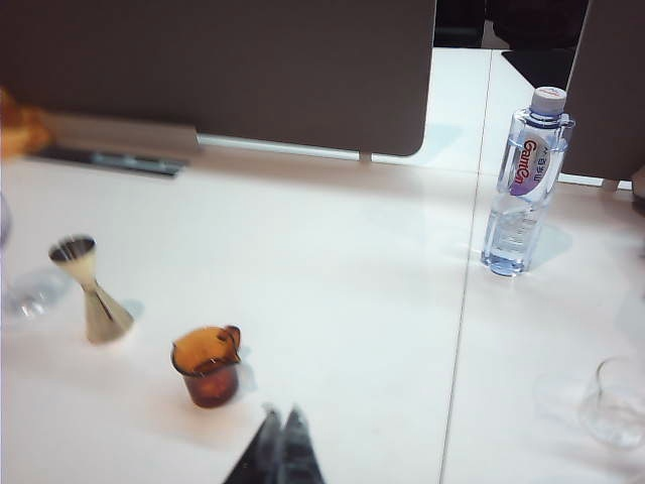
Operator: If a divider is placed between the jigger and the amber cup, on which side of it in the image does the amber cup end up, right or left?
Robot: right
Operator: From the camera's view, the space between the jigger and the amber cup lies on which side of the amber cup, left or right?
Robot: left
